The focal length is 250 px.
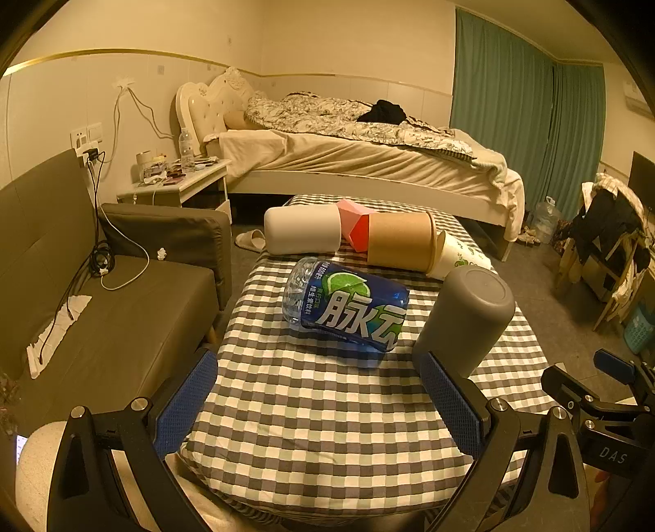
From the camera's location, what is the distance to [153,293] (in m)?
0.58

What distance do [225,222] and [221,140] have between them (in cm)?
86.0

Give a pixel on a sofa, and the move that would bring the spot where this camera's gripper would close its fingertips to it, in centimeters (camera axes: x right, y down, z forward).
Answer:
(102, 307), offset (-60.1, 4.2, 37.7)

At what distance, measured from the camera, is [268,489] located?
133 mm

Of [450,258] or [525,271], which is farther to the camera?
[525,271]

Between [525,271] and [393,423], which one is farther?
[525,271]

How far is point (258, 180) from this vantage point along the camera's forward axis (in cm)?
129.1

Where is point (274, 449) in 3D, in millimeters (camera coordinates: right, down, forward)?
(-34, 130, 160)

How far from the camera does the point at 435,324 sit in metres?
0.19

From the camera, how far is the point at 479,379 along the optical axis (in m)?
0.21

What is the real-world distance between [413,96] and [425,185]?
1.72 m

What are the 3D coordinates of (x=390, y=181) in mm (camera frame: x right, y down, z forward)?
(380, -517, 1219)

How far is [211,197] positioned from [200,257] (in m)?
0.68

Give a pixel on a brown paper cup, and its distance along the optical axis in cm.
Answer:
[401,242], 30.4 cm

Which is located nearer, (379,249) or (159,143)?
(379,249)

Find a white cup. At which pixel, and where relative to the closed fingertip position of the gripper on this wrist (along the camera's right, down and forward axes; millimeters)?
[303,228], offset (-20, -103, 203)

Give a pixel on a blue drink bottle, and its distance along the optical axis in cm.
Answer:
[348, 307], 21.4 cm

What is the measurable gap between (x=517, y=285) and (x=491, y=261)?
255 millimetres

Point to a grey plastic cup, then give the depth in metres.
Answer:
[467, 319], 0.162 metres

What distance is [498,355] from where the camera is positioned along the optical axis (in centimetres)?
23.2

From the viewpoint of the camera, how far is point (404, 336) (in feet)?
0.85

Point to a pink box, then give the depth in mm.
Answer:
(356, 228), 360 mm

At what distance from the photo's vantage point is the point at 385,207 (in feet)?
1.76
